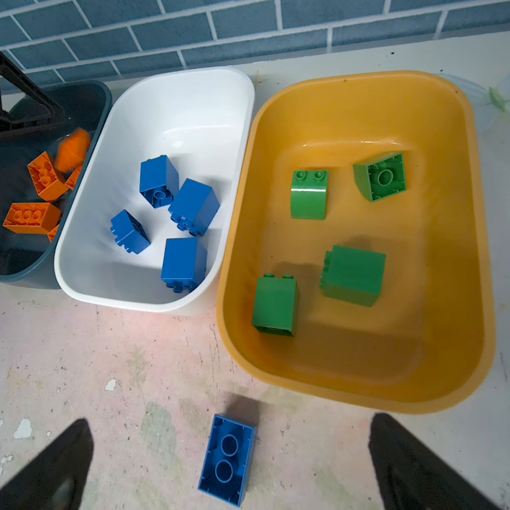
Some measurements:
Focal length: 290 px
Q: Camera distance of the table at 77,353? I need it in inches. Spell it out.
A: Twelve inches.
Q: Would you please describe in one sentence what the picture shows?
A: Toy building bricks are sorted by colour into three tubs on a worn, pale surface beside a tiled wall, with one more brick lying outside the tubs.
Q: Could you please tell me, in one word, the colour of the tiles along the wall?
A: Blue
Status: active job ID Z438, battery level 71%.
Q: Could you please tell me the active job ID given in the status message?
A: The job ID is Z438.
